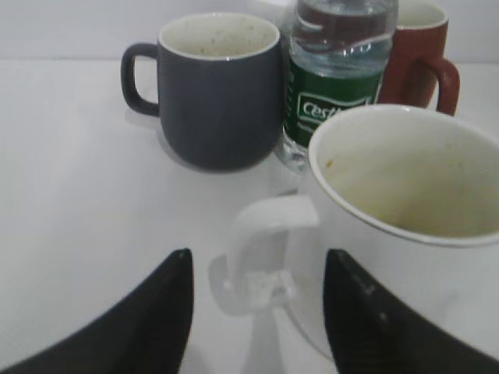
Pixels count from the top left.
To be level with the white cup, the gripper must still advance 78mm.
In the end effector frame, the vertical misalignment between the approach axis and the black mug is 29mm up.
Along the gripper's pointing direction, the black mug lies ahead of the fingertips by 132mm.
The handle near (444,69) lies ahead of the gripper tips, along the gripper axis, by 164mm.
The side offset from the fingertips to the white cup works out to 71mm right.
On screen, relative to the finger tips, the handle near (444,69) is higher.
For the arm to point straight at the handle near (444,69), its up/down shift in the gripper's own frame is 48mm up.
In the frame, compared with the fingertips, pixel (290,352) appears lower.
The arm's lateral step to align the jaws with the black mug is 22mm left.
